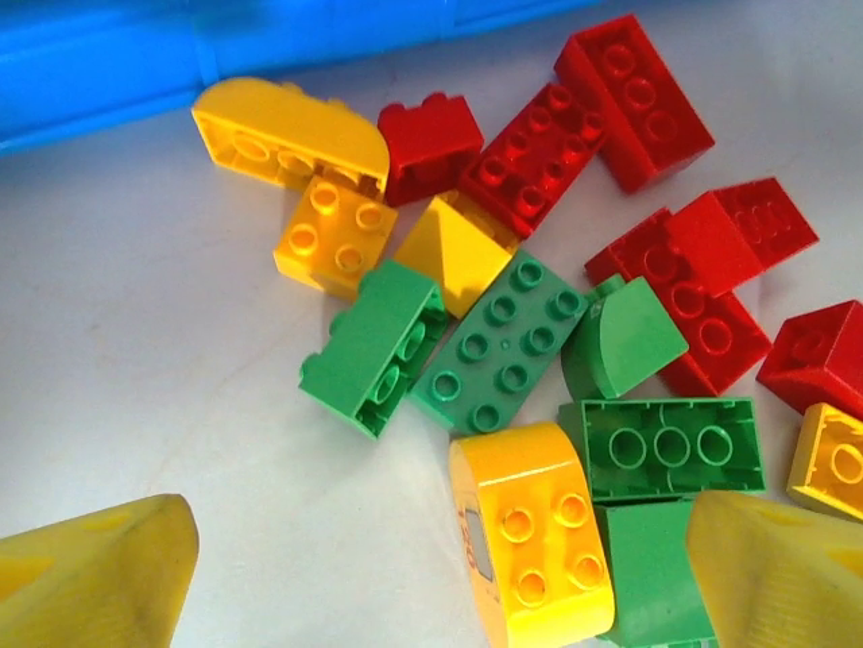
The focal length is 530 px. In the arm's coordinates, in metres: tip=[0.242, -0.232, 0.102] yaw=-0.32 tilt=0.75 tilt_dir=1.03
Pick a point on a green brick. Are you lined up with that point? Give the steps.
Green brick: at (374, 346)
Where the gripper would land, going straight down: (389, 499)
Gap right in the image ≈ -0.009 m
Gap up in the image ≈ 0.042 m
Image right, in the arm's axes = (cos(yaw), sin(yaw)) = (cos(-0.32), sin(-0.32)) = (0.949, -0.315)
Image up, in the arm's axes = (-sin(yaw), cos(yaw)) = (0.315, 0.949)
Move = gap right * image right + gap up * image up = -0.009 * (0.949, -0.315) + 0.042 * (0.315, 0.949) = (0.005, 0.043) m
Target = tip + move = (0.242, -0.232) + (0.005, 0.043) = (0.247, -0.189) m
Distance to move = sqrt(0.005^2 + 0.043^2) = 0.043 m
Lined up (within 0.02 m)? 0.043 >= 0.02, so no
